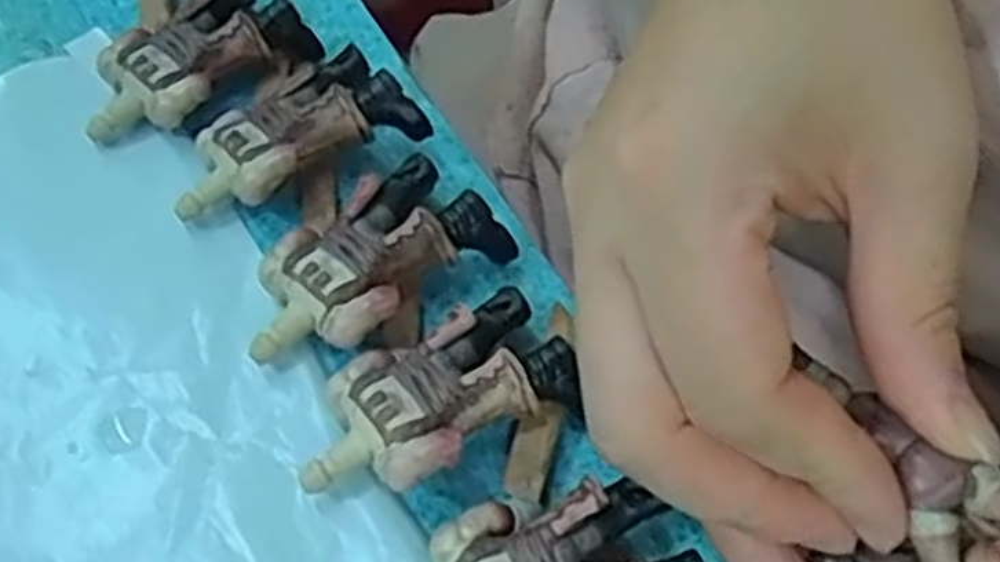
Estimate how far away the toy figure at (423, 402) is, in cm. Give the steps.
Opposite edges: (299, 481), (575, 354)
Real span ≈ 6.4 cm
Apparent span = √((575 - 299)² + (481 - 354)²) = 304 px
Focal length ≈ 1070 px
Distance = focal length · real span / apparent span = 1070 · 6.4 / 304 = 22.5 cm
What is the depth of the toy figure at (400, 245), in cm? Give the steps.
Opposite edges: (249, 354), (486, 204)
Real span ≈ 6.4 cm
Apparent span = √((486 - 249)² + (354 - 204)²) = 280 px
Distance = focal length · real span / apparent span = 1070 · 6.4 / 280 = 24.5 cm
